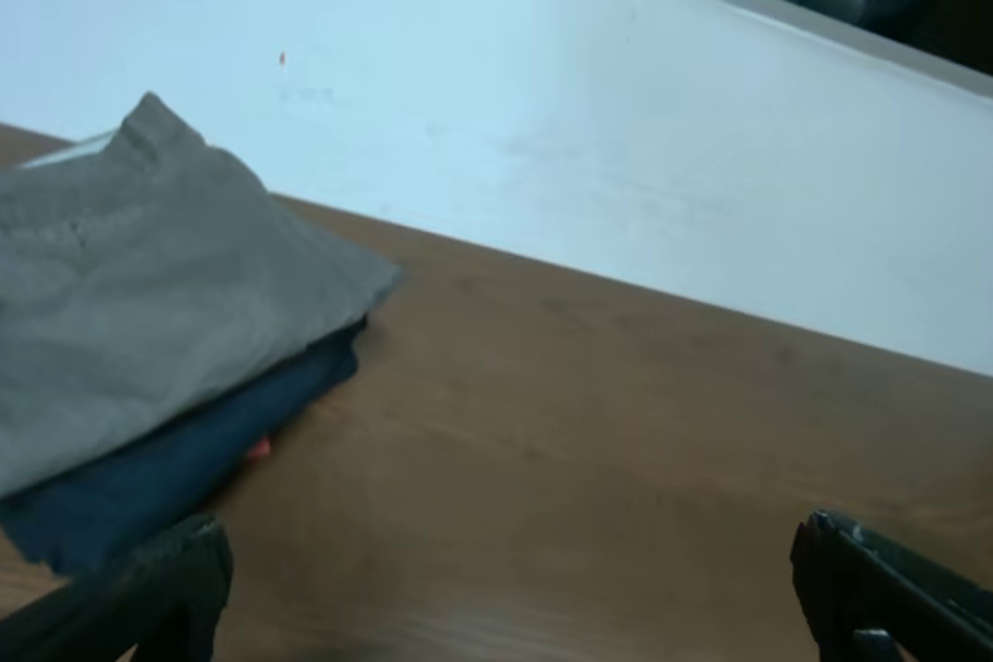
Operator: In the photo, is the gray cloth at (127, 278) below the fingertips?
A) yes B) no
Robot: B
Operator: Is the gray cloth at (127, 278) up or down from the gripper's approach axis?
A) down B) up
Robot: A
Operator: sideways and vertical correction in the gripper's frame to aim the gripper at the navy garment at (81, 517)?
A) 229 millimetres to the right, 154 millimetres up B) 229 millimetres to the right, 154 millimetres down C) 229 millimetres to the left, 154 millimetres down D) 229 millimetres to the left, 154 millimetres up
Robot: C
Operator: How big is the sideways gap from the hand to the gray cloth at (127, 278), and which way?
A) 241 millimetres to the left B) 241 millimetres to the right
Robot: A
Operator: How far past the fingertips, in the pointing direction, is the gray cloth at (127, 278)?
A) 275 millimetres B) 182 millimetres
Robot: A
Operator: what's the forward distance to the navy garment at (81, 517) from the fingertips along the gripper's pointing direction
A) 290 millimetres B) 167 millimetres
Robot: B
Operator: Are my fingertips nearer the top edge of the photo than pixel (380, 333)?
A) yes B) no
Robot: B
